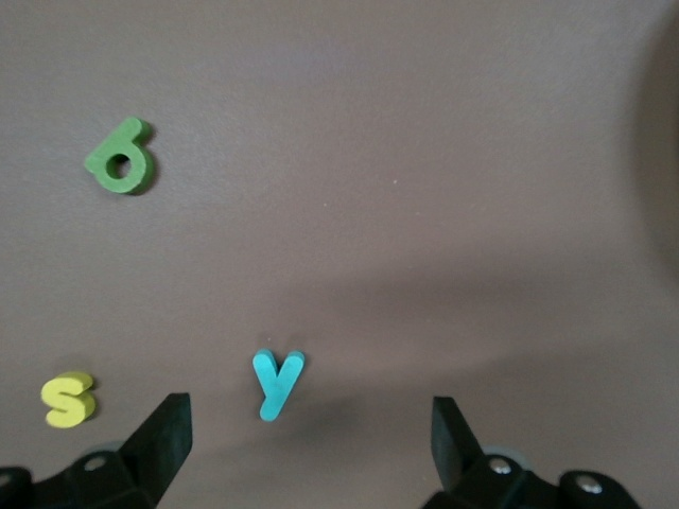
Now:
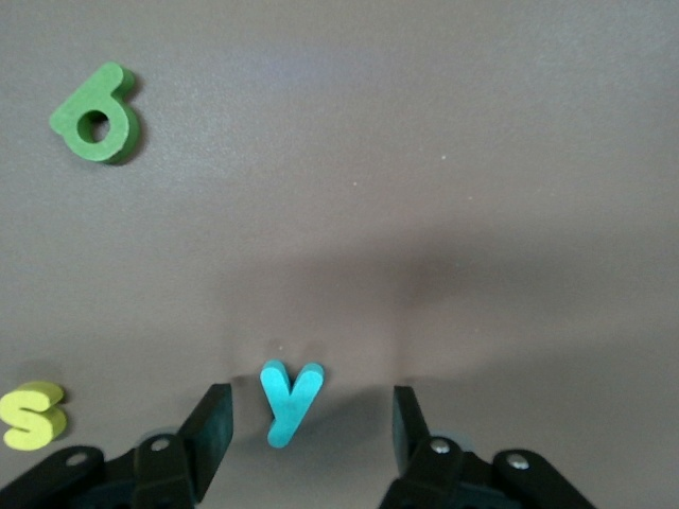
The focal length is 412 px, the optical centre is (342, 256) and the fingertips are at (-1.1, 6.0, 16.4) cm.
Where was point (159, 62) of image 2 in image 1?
[169, 114]
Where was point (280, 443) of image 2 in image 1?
[270, 417]
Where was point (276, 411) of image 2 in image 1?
[266, 390]
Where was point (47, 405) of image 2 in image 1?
[81, 390]
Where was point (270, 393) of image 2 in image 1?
[260, 376]
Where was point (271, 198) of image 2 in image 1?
[258, 218]
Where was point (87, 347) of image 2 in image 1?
[112, 342]
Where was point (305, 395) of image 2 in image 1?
[289, 376]
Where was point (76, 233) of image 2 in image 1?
[104, 250]
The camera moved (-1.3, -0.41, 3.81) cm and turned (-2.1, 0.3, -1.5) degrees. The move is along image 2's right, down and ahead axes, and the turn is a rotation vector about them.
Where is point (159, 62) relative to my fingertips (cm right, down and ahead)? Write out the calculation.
In image 1: (169, 114)
Lens distortion: small
Corrected for the turn = (169, 114) rotated by (2.1, -0.3, 1.5) degrees = (168, 92)
Shift in y = 92 − 62 = 30 px
Pixels from centre = 92 − 256 = -164 px
Depth = (focal length × move down − pixels from centre × move ahead) ÷ shift = (412 × (-0.41) − (-164) × 3.81) ÷ 30 = (-168.92 − (-624.84)) ÷ 30 = 455.92 ÷ 30 = 15.2 cm
Right of the camera ≈ -6.8 cm
Down from the camera ≈ -7.3 cm
From the fingertips = (right, down, depth) − fingertips = (-6.8, -7.3, 15.2) − (-1.1, 6.0, 16.4) = (-5.7, -13.3, -1.2) cm
Between the fingers? no
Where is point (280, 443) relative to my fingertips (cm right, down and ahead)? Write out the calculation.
In image 1: (270, 417)
Lens distortion: small
Corrected for the turn = (270, 417) rotated by (2.1, -0.3, 1.5) degrees = (265, 398)
Shift in y = 398 − 443 = -45 px
Pixels from centre = 398 − 256 = 142 px
Depth = (focal length × move down − pixels from centre × move ahead) ÷ shift = (412 × (-0.41) − 142 × 3.81) ÷ (-45) = (-168.92 − 541.02) ÷ (-45) = -709.94 ÷ (-45) = 15.8 cm
Right of the camera = (x − centre x) × depth ÷ focal length = (280 − 342) × 15.8 ÷ 412 = -2.4 cm
Down from the camera = (y − centre y) × depth ÷ focal length = (443 − 256) × 15.8 ÷ 412 = 7.2 cm
From the fingertips = (right, down, depth) − fingertips = (-2.4, 7.2, 15.8) − (-1.1, 6.0, 16.4) = (-1.3, 1.2, -0.6) cm
Between the fingers? maybe
